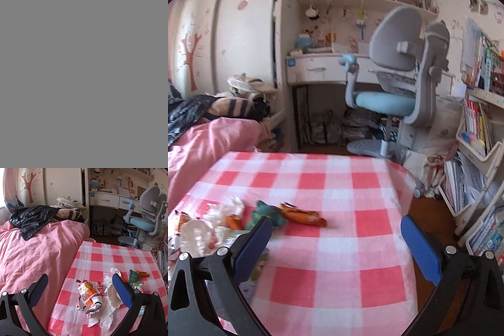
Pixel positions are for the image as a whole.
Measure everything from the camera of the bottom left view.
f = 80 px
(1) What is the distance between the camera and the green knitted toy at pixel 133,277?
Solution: 26.4 centimetres
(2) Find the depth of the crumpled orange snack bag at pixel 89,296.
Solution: 22.5 centimetres
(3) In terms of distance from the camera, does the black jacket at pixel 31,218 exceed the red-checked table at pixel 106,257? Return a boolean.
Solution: true
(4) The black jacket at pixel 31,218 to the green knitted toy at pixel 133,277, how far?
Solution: 83.8 centimetres
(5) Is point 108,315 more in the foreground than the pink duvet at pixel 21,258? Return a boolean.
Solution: true
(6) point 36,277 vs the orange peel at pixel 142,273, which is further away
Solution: the orange peel at pixel 142,273
